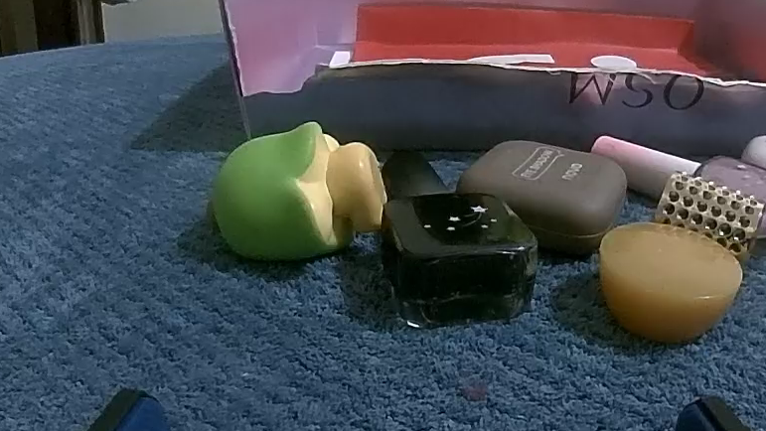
the green toy at [293, 196] est. width (millimeters)	48
depth reading for the green toy at [293, 196] (millimeters)	155
